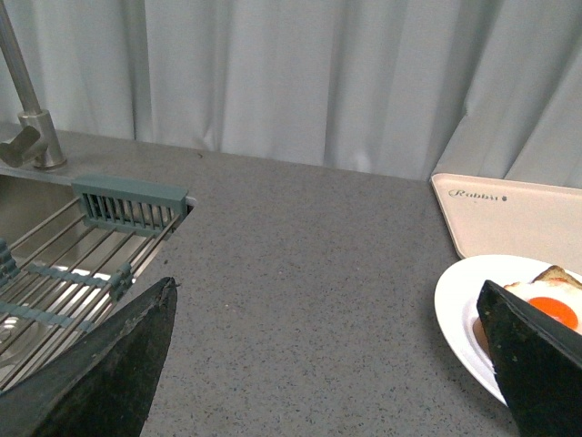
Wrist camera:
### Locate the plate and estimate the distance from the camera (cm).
(x=459, y=309), 38.1 cm

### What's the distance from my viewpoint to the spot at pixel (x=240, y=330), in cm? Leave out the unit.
36.7

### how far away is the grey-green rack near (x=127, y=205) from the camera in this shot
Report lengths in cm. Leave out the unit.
58.6

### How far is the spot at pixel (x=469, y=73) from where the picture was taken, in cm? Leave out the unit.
57.5

